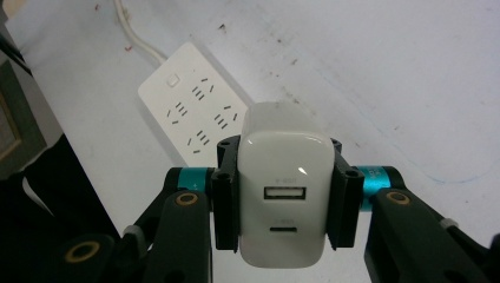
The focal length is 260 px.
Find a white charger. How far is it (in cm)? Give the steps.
Position in the image: (285, 150)
Endpoints: (239, 185), (329, 185)
Size in pixels = 329 - 239 = 90 px
True size ≈ 2.9 cm
Depth = focal length * true size / size in pixels = 260 * 2.9 / 90 = 8.4 cm
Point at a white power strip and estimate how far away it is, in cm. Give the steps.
Position in the image: (193, 103)
Endpoints: (167, 136), (227, 79)
Size in pixels = sqrt((227 - 167)^2 + (136 - 79)^2) = 83 px
True size ≈ 8.9 cm
Depth = focal length * true size / size in pixels = 260 * 8.9 / 83 = 27.9 cm
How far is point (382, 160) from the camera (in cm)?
24.1
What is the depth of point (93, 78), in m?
0.354
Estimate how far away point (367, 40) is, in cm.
26.2
